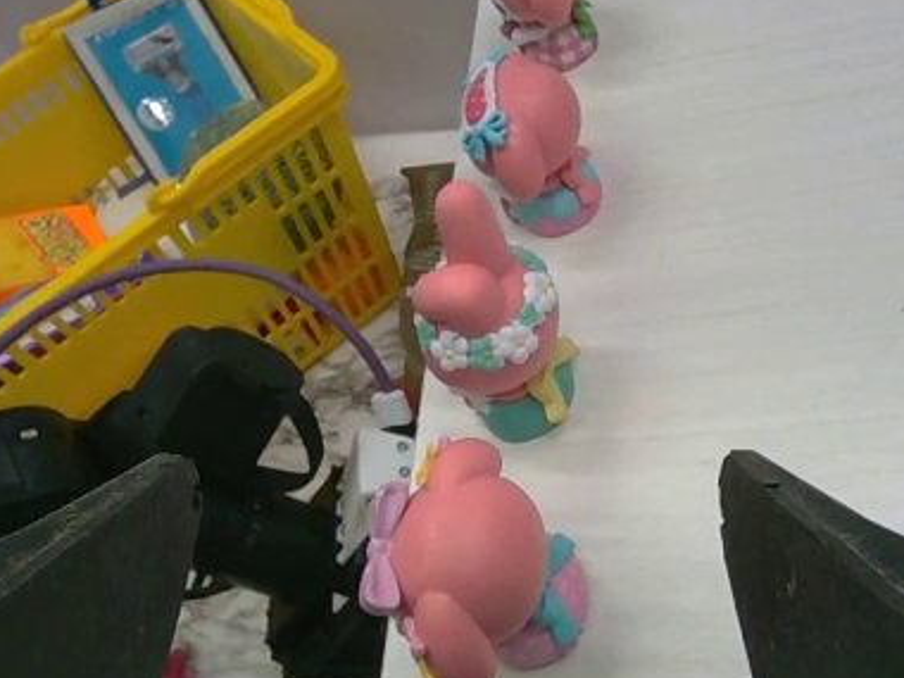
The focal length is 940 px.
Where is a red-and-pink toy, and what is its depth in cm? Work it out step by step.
Location: (481, 588)
Endpoints: (400, 630), (541, 517)
Apparent span = √((541 − 400)² + (630 − 517)²) = 181 px
Actual span ≈ 4.1 cm
Depth = focal length × actual span / apparent span = 940 × 4.1 / 181 = 21.3 cm
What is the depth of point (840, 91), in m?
0.328
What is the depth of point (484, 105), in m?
0.294
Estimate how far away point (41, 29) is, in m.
0.777
